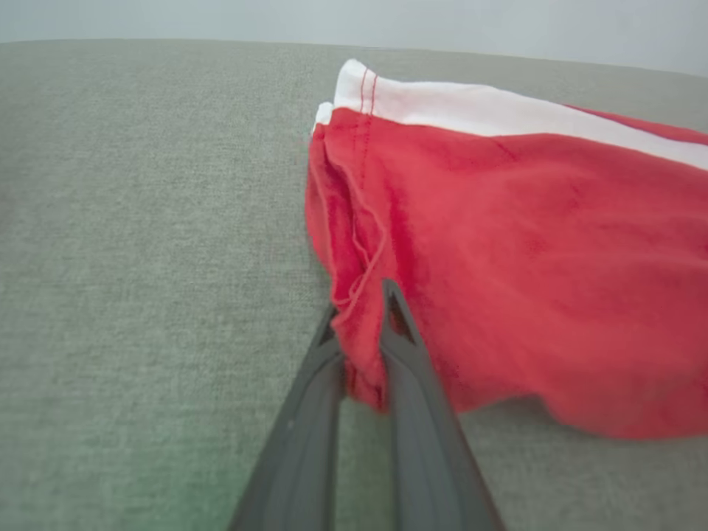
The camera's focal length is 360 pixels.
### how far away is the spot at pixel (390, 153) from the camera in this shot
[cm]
17.0 cm

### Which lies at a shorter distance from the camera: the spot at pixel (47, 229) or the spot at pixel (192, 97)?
the spot at pixel (47, 229)

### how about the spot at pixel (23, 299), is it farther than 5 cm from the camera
yes

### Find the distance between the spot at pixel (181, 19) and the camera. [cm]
43.9 cm

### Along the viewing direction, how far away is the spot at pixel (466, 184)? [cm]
16.2 cm

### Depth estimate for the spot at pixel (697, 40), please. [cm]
47.4 cm

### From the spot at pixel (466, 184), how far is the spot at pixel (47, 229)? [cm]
17.6 cm

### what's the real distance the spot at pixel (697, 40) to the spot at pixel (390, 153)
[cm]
61.4 cm

